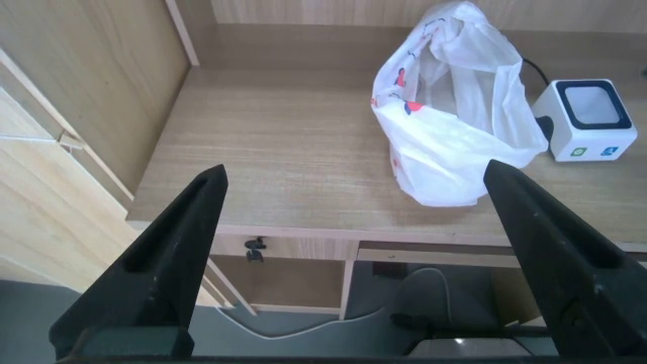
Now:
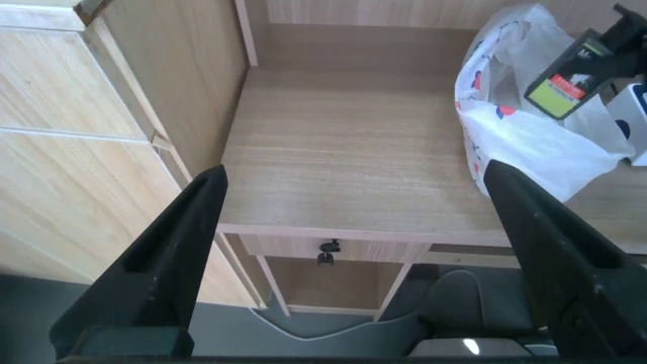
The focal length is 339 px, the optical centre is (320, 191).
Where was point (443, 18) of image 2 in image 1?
[388, 17]
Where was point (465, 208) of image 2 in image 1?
[385, 204]
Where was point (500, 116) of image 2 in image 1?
[408, 112]
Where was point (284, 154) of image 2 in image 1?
[213, 152]
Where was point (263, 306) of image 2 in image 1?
[229, 306]
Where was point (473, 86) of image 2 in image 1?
[396, 83]
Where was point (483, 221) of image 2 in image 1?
[404, 218]
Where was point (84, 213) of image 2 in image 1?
[20, 213]
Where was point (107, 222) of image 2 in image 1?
[46, 222]
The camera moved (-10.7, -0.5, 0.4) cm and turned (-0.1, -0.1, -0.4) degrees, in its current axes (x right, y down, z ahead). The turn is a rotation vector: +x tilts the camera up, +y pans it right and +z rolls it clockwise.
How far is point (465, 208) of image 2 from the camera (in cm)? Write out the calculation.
In image 1: (385, 204)
Lens distortion: small
With the camera's turn undone = (385, 204) rotated by (0.1, 0.1, 0.4) degrees = (386, 204)
Parallax in x = 386 - 465 = -79 px
Pixels from centre = 386 - 320 = 66 px
Depth = (focal length × move right - pixels from centre × move ahead) / parallax = (339 × (-10.7) - 66 × 0.4) / (-79) = (-3627.3 - 26.4) / (-79) = -3653.7 / (-79) = 46.2 cm
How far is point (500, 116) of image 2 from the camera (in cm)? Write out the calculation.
In image 1: (408, 112)
Lens distortion: small
With the camera's turn undone = (408, 112) rotated by (0.1, 0.1, 0.4) degrees = (409, 112)
Parallax in x = 409 - 500 = -91 px
Pixels from centre = 409 - 320 = 89 px
Depth = (focal length × move right - pixels from centre × move ahead) / parallax = (339 × (-10.7) - 89 × 0.4) / (-91) = (-3627.3 - 35.6) / (-91) = -3662.9 / (-91) = 40.3 cm
